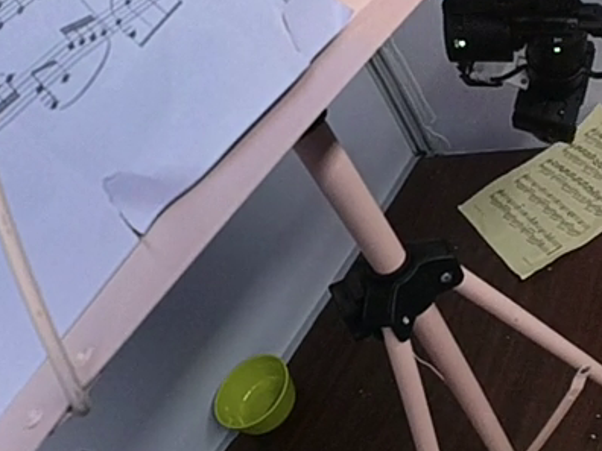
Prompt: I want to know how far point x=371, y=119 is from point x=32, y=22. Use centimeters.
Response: about 82.0 centimeters

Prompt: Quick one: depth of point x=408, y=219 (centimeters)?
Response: about 80.4 centimeters

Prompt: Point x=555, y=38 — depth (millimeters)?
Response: about 362 millimeters

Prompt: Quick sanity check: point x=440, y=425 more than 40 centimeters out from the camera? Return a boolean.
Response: true

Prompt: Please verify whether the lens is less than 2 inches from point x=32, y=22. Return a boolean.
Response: false

